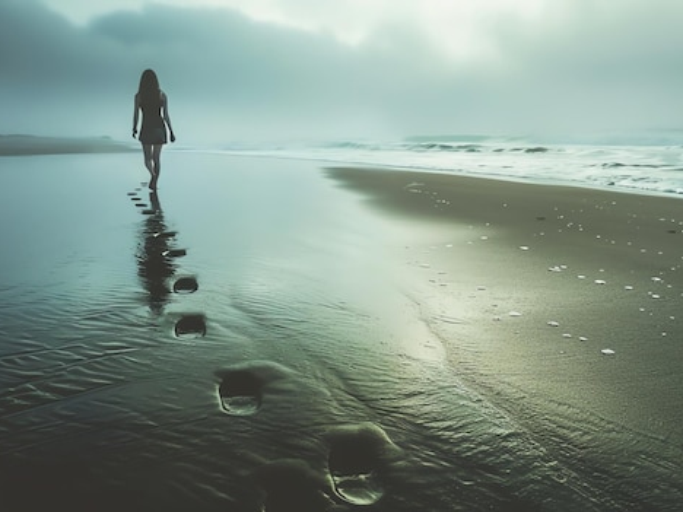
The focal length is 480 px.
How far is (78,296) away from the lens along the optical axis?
3.30 metres

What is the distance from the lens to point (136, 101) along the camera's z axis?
9.75m

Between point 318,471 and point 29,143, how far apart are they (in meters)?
37.5

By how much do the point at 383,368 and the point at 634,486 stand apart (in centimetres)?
111

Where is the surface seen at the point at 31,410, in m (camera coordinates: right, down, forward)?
(-1.18, 0.59, 1.86)

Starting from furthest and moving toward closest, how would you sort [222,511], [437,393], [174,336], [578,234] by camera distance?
1. [578,234]
2. [174,336]
3. [437,393]
4. [222,511]

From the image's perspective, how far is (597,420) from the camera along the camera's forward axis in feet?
6.41

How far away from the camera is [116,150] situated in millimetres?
28616

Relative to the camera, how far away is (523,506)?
1.45 m

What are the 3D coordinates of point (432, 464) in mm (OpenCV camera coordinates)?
(308, 703, 1627)

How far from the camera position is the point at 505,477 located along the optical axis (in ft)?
5.18

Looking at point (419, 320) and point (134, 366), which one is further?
point (419, 320)

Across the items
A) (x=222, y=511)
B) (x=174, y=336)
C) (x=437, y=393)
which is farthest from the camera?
(x=174, y=336)

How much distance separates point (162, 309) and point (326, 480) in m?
1.94

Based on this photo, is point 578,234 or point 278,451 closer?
point 278,451

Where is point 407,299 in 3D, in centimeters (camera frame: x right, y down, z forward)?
(48, 32, 348)

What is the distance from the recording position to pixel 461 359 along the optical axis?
2.50m

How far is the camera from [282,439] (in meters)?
1.72

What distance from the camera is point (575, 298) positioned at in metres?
3.61

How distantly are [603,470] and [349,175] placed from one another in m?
13.0

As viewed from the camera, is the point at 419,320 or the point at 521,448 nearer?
the point at 521,448

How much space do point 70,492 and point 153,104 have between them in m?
9.37

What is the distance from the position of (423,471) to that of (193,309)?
1981 mm
